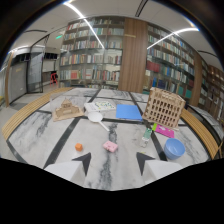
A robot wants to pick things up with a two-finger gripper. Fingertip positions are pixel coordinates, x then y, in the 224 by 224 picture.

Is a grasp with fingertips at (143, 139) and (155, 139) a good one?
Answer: No

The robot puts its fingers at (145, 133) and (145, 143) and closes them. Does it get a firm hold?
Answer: No

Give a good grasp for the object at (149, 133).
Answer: [[142, 132], [152, 136]]

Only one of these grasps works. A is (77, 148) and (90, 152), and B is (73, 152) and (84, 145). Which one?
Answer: B

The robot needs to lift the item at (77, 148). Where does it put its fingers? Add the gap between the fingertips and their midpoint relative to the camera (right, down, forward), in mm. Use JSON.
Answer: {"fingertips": [[73, 149], [84, 147]], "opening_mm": 60, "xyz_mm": [-168, 185, 399]}

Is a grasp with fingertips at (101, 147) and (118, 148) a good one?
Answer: Yes

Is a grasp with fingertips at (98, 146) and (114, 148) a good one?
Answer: No

